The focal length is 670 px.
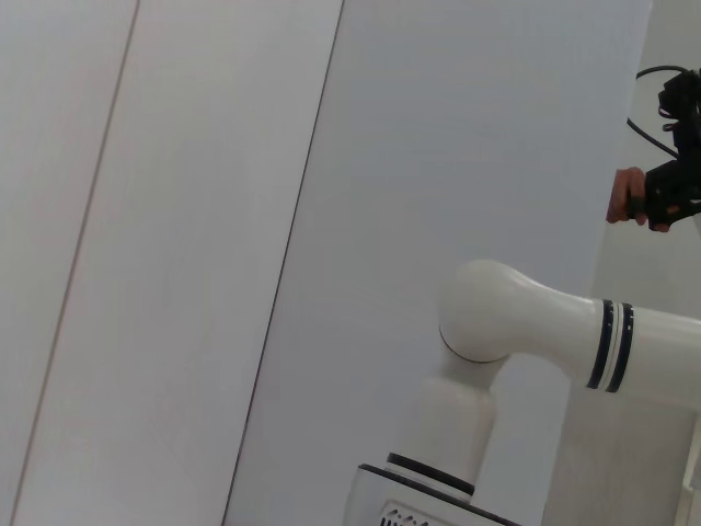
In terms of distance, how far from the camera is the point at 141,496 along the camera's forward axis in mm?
685

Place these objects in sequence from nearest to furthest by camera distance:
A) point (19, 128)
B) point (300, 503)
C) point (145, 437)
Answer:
point (19, 128)
point (145, 437)
point (300, 503)

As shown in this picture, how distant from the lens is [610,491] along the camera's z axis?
61.58 inches

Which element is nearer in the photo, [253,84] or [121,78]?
[121,78]

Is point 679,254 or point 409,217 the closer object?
point 409,217

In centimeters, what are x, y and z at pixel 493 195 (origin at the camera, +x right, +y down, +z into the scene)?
(18.9, -8.9, 84.5)

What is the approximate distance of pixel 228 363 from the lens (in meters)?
0.80

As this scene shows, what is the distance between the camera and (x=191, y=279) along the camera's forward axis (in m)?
0.70

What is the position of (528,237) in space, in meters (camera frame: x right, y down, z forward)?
(0.228, -0.036, 0.827)

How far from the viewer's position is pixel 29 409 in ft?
1.72

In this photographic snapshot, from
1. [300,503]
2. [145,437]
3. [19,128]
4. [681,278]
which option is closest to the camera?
[19,128]

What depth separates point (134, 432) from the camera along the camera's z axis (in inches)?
25.78

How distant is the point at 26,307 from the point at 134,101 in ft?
0.63

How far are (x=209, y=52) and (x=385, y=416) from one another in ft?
1.54

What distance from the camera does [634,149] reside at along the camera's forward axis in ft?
5.98

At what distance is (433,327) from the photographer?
32.87 inches

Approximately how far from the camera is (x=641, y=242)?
174.3cm

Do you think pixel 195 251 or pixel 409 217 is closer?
pixel 195 251

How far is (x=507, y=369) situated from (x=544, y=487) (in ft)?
0.45

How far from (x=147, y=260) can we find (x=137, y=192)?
0.07 meters

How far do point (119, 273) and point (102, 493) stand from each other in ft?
0.69

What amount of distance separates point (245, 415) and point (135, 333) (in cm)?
27.8

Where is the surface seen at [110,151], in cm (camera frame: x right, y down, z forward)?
(-19.1, -9.4, 55.1)
